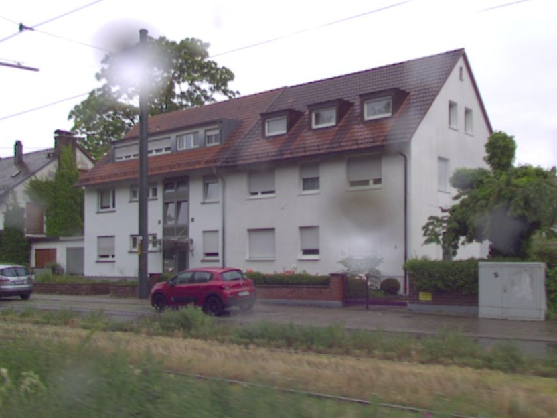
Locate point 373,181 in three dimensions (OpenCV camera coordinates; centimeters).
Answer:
(391, -111, 2804)

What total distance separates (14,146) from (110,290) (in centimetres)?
2492

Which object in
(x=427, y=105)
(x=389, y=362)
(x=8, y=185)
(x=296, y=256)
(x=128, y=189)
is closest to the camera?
(x=389, y=362)

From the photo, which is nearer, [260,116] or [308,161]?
[308,161]

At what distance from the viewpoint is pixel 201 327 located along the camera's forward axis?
1474 cm

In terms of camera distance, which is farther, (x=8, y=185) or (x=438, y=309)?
(x=8, y=185)

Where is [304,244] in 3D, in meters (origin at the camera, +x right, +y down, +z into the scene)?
(1.16, 1.54, 29.91)

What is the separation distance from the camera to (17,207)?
46083 mm

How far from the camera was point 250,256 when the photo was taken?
31.9m

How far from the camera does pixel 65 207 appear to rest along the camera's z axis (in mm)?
48554

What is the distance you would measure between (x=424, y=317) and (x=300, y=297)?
4957 mm

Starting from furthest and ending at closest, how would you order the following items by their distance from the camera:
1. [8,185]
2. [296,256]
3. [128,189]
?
[8,185] → [128,189] → [296,256]

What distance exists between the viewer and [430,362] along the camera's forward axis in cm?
1066

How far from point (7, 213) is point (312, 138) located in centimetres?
2552

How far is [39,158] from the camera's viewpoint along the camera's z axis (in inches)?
2043

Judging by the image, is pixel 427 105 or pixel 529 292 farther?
pixel 427 105

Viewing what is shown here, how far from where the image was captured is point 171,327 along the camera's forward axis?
14.8 metres

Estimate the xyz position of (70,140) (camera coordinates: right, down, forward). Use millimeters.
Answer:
(-15542, -4971, 49556)

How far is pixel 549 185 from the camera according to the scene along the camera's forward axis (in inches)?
722

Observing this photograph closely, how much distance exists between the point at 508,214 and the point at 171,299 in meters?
10.8

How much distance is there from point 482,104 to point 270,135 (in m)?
10.1

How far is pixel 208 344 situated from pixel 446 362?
4.69m

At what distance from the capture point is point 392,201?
89.0 feet
